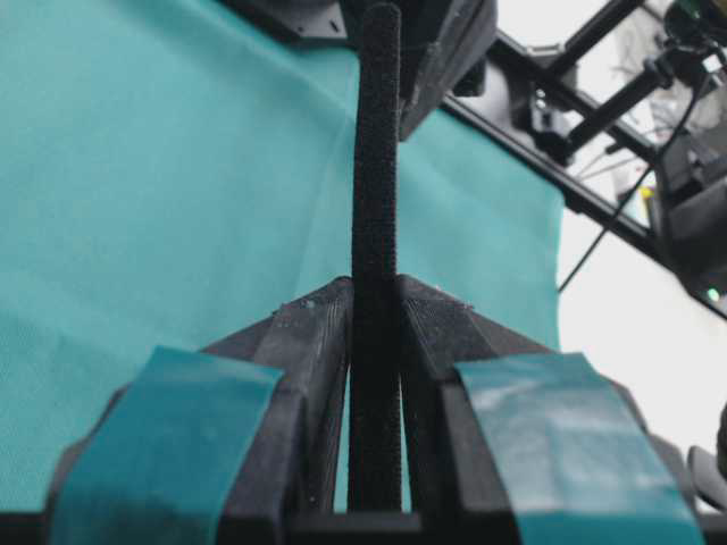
[request] In terms of depth, which comes first from the camera: the point at 319,133 or the point at 63,412?
[reply] The point at 63,412.
[request] Camera-to-point at 67,309 range, in m? No need to be exact.
[reply] 0.37 metres.
[request] How far off is the point at 83,90 from whoever took this picture, in m? No need to be exact.
[reply] 0.45 metres.
[request] Measure the straight-line distance from the point at 63,412 to the point at 141,228. [m] No need to be exact.
[reply] 0.12 metres.
[request] For this image, determine the depth of the point at 542,325. [m] No need to be exact.
[reply] 0.61 metres.
[request] Along the viewing direction, how far away is the point at 141,228, in m? No need to be exact.
[reply] 0.42 metres.
[request] distance camera the point at 74,181
[m] No need to be exact.
[reply] 0.41 metres.
